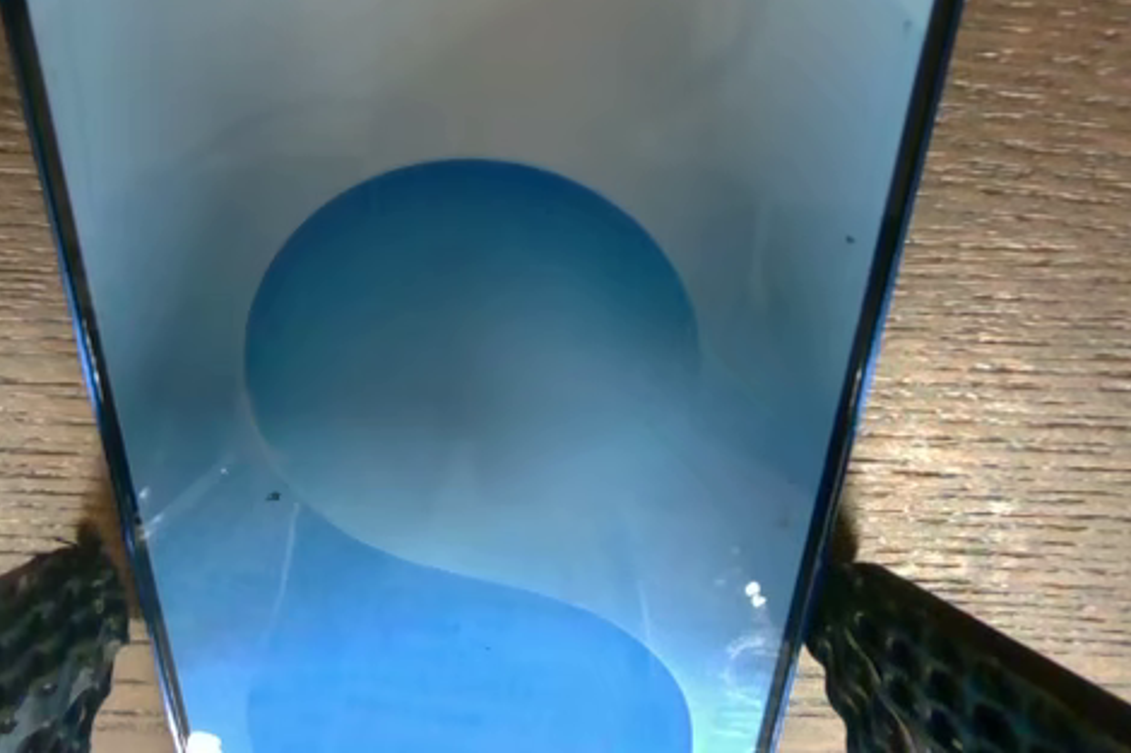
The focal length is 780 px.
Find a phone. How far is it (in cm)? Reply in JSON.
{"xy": [477, 140], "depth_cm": 7.1}
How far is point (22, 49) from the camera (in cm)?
6.9
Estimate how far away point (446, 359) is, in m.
0.079
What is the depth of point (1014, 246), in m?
0.081
